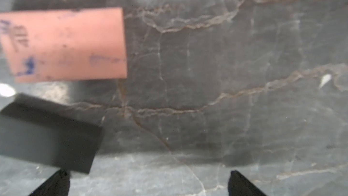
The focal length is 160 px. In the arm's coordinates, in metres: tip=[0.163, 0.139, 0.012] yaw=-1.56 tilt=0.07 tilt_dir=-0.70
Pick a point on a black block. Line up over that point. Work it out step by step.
Black block: pixel (47, 138)
Spot straight below the gripper: (151, 166)
Gap right in the image: about -0.050 m
Gap up in the image: about 0.032 m
Image right, in the arm's axes = (cos(yaw), sin(yaw)) = (cos(-1.56), sin(-1.56)) = (0.011, -1.000)
Image up, in the arm's axes = (-sin(yaw), cos(yaw)) = (1.000, 0.011)
Move = gap right * image right + gap up * image up = -0.050 * (0.011, -1.000) + 0.032 * (1.000, 0.011) = (0.031, 0.050) m
New position = tip + move = (0.163, 0.139) + (0.031, 0.050) = (0.194, 0.189) m
Distance to move = sqrt(0.031^2 + 0.050^2) = 0.059 m
Lined up before moving (within 0.02 m)? 0.059 >= 0.02, so no
